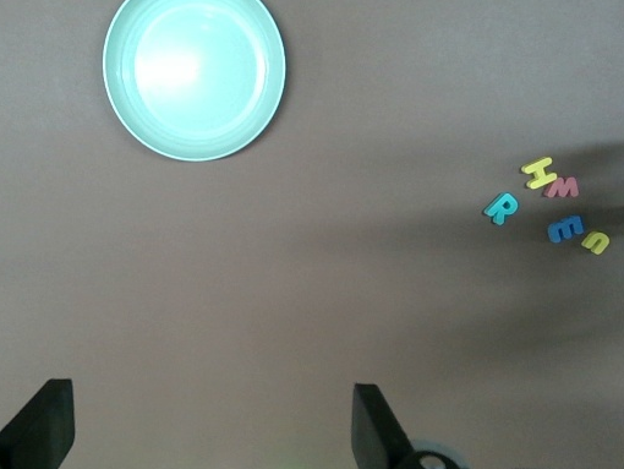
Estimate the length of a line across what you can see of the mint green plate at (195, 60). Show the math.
Real size ~ 19.7 cm
Edges: (104, 64), (284, 64)
Size in the image = 284 - 104 = 180 px
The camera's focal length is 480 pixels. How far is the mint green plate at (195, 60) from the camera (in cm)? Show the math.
Distance = focal length * real size / size in the image = 480 * 19.7 / 180 = 52.5 cm
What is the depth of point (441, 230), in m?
0.581
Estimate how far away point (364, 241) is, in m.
0.587
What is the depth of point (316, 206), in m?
0.577
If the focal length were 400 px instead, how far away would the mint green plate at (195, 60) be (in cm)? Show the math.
Distance = focal length * real size / size in the image = 400 * 19.7 / 180 = 43.8 cm
